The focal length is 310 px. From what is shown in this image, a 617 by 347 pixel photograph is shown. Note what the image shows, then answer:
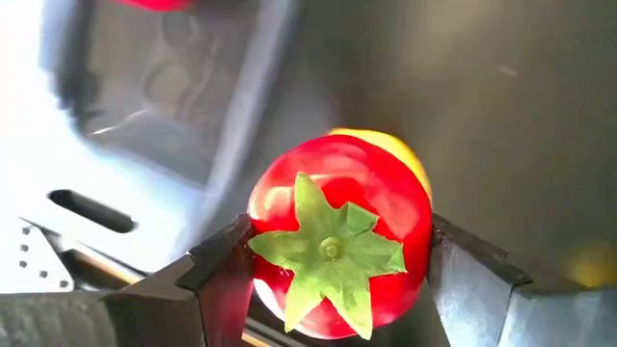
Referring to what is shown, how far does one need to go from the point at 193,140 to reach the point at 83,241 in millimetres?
154

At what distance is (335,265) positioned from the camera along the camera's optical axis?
8.7 centimetres

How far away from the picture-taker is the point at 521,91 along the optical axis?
176 mm

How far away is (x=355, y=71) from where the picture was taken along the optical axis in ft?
0.616

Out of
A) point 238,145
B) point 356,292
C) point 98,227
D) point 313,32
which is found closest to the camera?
point 356,292

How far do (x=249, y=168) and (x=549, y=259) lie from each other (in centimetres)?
21.6

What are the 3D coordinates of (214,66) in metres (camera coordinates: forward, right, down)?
(0.201, -0.062, -0.071)

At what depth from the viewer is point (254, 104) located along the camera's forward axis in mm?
205

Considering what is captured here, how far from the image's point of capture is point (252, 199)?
10.0 centimetres

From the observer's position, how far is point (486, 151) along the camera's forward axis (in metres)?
0.191

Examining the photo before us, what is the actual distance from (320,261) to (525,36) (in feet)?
0.558

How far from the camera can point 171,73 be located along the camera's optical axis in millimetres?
208

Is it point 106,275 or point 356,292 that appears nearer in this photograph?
point 356,292

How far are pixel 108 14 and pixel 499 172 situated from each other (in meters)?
0.270

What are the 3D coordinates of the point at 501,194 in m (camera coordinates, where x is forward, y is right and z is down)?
(0.199, 0.123, 0.012)

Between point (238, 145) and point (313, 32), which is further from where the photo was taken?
point (238, 145)

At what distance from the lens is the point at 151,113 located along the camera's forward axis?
0.723 ft

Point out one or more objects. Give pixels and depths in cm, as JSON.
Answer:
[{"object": "tomato", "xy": [333, 252], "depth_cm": 8.5}]
